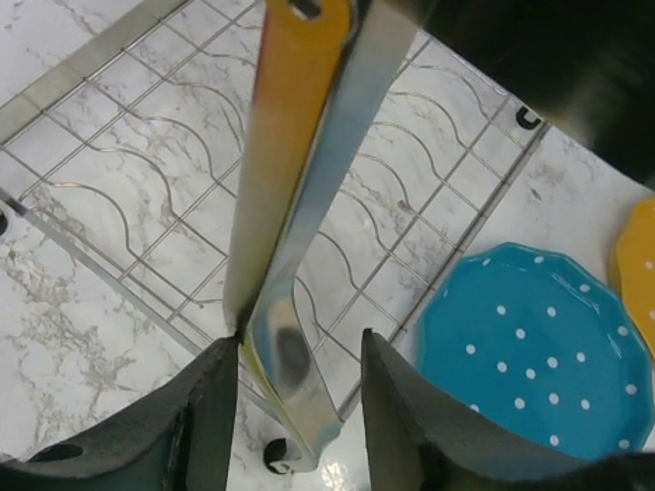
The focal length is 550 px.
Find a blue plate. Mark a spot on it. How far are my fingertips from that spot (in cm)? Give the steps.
Where the fingertips would meet: pixel (296, 349), depth: about 14.9 cm
Blue plate: pixel (526, 340), depth: about 42.6 cm
Ahead = object depth - fingertip depth = 42.6 - 14.9 = 27.7 cm
Right of the fingertips: about 17.6 cm
Down from the fingertips: about 2.8 cm
Straight-line distance = sqrt(ahead^2 + right^2 + down^2) = sqrt(27.7^2 + 17.6^2 + 2.8^2) = 32.9 cm
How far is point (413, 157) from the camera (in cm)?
47.1
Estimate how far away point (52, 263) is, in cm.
38.2
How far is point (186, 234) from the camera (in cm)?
40.8
